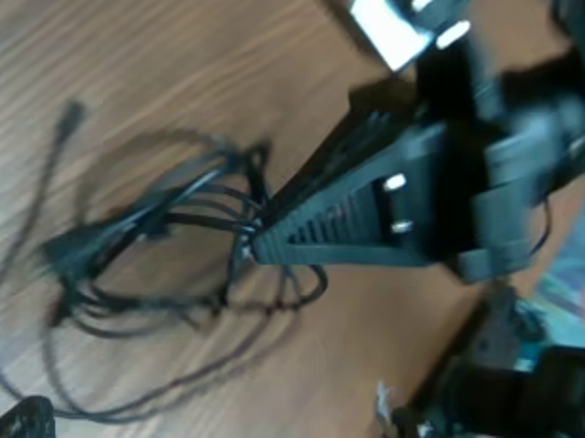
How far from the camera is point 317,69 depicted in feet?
1.90

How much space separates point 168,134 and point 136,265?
0.10m

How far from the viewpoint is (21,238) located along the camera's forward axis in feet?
1.30

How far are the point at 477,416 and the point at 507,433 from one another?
0.04m

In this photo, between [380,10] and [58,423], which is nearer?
[380,10]

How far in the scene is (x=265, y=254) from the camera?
0.24m

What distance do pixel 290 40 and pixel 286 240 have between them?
362 millimetres

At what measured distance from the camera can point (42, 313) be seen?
0.40 meters

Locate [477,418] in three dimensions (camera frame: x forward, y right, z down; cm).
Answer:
(55.1, 15.6, 17.1)

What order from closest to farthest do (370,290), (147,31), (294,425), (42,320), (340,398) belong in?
(42,320) → (147,31) → (294,425) → (340,398) → (370,290)

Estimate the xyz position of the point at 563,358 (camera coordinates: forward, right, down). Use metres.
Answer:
(0.519, 0.214, 0.112)

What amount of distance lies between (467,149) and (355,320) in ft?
1.20

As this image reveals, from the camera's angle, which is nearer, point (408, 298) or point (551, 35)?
point (408, 298)

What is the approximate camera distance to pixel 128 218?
446mm

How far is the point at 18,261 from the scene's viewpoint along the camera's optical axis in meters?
0.39

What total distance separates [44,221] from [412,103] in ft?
0.88

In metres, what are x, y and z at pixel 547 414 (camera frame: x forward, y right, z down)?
(0.492, 0.192, 0.148)

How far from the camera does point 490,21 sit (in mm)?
763

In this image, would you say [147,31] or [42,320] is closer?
[42,320]

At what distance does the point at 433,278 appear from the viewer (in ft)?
2.14

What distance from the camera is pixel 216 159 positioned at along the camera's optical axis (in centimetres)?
50.0

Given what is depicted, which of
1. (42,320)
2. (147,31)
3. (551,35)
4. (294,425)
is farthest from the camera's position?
(551,35)

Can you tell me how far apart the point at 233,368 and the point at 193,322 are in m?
0.05
